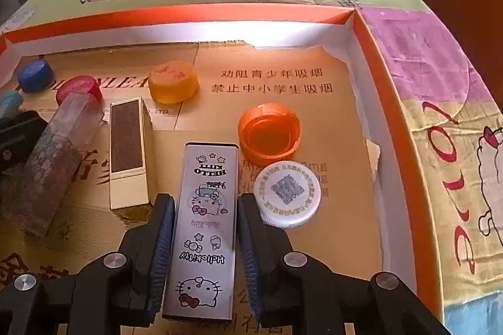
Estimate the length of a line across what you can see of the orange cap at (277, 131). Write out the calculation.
Real span ≈ 3.0 cm
Edges: (239, 142), (300, 126)
Span in the image = √((300 − 239)² + (142 − 126)²) = 63 px
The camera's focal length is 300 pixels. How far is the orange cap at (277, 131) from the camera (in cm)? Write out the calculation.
Depth = focal length × real span / span in the image = 300 × 3.0 / 63 = 14.3 cm
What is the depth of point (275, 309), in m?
0.07
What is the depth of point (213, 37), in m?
0.21
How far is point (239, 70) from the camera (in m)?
0.19
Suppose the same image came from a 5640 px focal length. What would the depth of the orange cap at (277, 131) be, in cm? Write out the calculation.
Depth = focal length × real span / span in the image = 5640 × 3.0 / 63 = 268.6 cm
